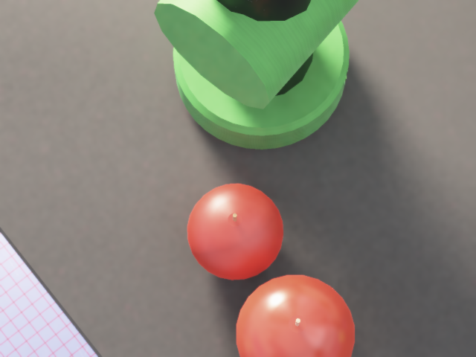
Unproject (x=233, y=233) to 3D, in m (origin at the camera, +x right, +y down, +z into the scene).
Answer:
(-0.002, 0.033, 0.734)

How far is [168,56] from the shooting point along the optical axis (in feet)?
2.725

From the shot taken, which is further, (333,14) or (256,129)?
(256,129)

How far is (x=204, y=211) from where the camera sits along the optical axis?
744mm

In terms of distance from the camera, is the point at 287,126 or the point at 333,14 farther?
the point at 287,126

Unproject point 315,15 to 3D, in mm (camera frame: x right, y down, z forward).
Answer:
(45, -94, 694)

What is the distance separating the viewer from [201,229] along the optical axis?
0.742 m

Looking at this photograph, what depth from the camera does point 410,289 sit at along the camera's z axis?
77.9 centimetres

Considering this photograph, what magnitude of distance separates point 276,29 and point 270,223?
129mm

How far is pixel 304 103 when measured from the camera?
30.78 inches

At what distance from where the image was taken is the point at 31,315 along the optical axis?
170.8 cm

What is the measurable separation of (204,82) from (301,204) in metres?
0.103

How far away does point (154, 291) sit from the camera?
0.780m

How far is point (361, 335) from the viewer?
770mm

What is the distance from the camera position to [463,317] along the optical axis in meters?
0.773

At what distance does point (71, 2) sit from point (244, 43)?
8.47 inches

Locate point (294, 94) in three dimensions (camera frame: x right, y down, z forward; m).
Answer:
(0.037, -0.055, 0.784)

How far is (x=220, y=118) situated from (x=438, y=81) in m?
0.157

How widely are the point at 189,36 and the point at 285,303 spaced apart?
0.168 meters

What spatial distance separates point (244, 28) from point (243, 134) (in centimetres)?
12.2
